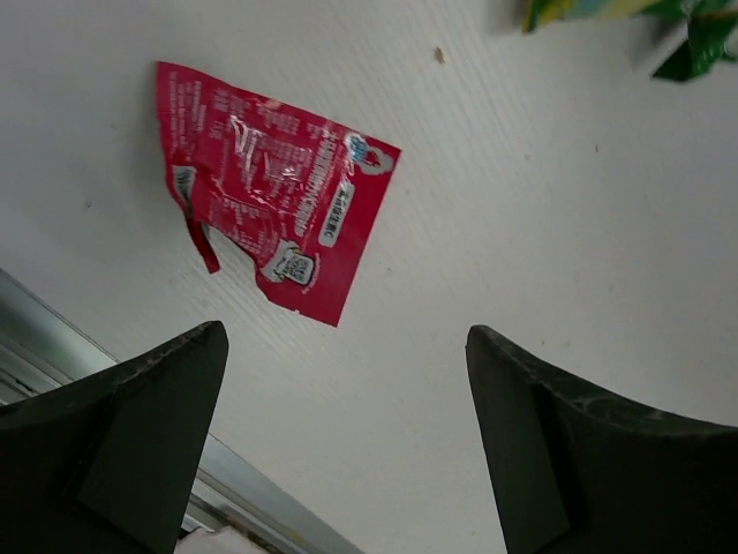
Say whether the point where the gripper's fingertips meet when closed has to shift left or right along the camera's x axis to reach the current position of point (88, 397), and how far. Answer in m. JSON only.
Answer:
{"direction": "left", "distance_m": 0.045}

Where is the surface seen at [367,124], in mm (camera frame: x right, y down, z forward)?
(3, -72, 206)

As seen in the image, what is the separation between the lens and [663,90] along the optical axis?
24.0 cm

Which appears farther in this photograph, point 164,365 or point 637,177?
point 637,177

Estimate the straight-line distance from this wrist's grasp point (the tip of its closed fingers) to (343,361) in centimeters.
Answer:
11.0

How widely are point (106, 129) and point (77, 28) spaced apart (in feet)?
0.117

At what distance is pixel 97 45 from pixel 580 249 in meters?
0.261

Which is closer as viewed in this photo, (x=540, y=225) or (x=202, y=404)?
(x=202, y=404)

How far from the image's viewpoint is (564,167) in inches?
9.57

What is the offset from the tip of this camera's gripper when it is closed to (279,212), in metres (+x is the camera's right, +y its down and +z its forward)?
(-0.030, -0.047, 0.051)

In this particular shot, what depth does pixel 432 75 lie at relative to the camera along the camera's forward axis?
205 millimetres

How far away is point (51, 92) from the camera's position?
17.0cm

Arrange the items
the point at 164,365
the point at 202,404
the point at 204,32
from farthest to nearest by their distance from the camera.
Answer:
the point at 204,32 → the point at 202,404 → the point at 164,365

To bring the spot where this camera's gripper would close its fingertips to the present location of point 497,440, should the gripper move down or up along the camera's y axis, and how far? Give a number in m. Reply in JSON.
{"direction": "down", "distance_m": 0.023}

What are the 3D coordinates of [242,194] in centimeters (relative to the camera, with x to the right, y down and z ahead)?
(-4.9, -3.6, 18.8)

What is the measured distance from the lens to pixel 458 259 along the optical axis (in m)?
0.248

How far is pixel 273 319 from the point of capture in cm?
23.3

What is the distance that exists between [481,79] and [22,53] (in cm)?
18.6

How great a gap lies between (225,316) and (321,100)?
11.2cm

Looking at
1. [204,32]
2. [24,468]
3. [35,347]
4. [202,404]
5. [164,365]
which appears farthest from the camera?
[35,347]

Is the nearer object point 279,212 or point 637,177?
point 279,212

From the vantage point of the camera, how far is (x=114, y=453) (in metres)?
0.084

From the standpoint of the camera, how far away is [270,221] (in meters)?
0.195

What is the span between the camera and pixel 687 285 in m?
0.308

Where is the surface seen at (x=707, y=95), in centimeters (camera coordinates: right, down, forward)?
(19.3, -10.3, 24.9)

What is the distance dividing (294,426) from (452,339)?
0.349 feet

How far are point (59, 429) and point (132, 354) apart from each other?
16.6 cm
